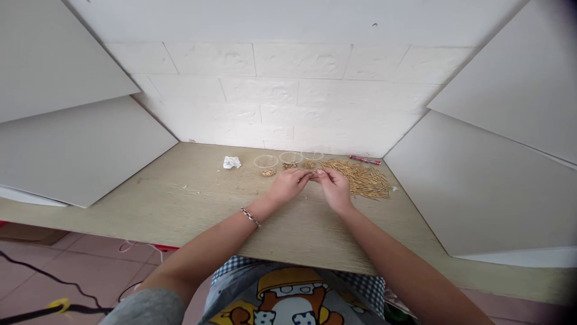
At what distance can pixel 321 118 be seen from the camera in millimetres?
417

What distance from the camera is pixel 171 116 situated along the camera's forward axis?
491 millimetres

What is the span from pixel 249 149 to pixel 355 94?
393 millimetres

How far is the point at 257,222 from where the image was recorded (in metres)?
0.266

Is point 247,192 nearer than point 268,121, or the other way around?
point 247,192

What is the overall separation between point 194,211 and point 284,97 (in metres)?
0.435

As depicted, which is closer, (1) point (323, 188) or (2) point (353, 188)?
(1) point (323, 188)

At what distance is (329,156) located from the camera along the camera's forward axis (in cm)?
52.4

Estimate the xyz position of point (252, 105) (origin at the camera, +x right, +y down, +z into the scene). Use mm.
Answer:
(-89, -218, 410)

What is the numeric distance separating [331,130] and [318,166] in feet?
0.496

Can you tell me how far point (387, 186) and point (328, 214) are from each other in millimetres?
217

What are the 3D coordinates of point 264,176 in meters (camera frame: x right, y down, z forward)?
(-0.057, 0.051, 0.427)

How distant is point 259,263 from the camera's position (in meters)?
0.379

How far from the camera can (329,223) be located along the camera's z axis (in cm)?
31.2

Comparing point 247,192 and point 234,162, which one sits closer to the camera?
point 247,192

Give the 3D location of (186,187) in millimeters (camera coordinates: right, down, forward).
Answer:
(-264, 87, 391)

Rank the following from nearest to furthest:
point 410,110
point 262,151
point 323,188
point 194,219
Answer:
point 323,188 → point 194,219 → point 410,110 → point 262,151

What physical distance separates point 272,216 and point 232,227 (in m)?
0.096

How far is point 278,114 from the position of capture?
1.391ft

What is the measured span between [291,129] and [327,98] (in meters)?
0.152

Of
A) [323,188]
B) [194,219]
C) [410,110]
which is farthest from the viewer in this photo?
[410,110]

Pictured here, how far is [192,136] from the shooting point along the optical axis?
560 mm

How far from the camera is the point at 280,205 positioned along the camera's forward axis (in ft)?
0.954
